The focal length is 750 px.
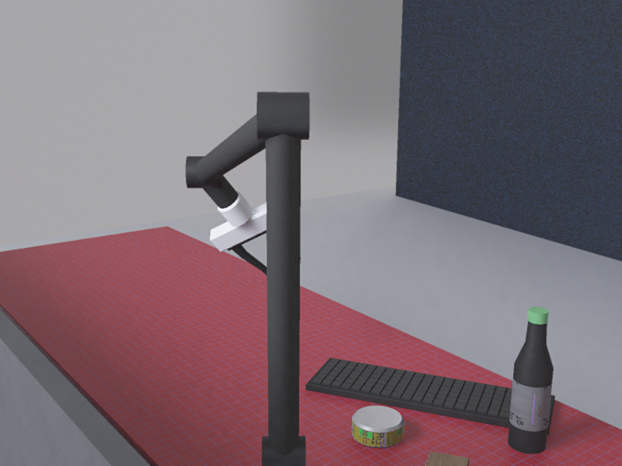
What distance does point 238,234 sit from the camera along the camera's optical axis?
52.66 inches

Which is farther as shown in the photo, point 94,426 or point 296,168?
point 296,168

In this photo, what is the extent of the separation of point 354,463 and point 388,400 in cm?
20.0

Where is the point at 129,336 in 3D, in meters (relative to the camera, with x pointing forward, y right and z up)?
(1.644, -0.396, -0.226)

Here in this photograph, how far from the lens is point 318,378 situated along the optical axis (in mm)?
1412

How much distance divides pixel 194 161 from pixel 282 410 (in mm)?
469

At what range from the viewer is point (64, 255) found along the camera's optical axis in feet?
7.369

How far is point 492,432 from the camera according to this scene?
1.259 metres

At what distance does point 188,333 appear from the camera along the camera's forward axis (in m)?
1.664

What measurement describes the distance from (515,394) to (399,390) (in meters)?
0.245

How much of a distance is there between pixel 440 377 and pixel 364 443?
10.80 inches

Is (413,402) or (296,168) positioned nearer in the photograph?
(296,168)

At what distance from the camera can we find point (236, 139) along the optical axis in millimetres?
971

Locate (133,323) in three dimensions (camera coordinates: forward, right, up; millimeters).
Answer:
(1720, -405, -207)

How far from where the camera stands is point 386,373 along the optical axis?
1434 mm

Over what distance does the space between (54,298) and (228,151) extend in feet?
3.419

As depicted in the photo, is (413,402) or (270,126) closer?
(270,126)

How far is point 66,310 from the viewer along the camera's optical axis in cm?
179.8

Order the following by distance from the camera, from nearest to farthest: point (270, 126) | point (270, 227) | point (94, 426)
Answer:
point (94, 426)
point (270, 126)
point (270, 227)

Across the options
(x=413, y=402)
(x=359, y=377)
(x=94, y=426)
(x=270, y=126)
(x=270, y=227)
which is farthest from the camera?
(x=359, y=377)

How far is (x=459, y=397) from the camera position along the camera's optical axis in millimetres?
1343

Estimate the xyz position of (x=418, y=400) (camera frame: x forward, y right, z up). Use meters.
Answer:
(1.331, 0.190, -0.296)

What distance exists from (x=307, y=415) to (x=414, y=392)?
201mm
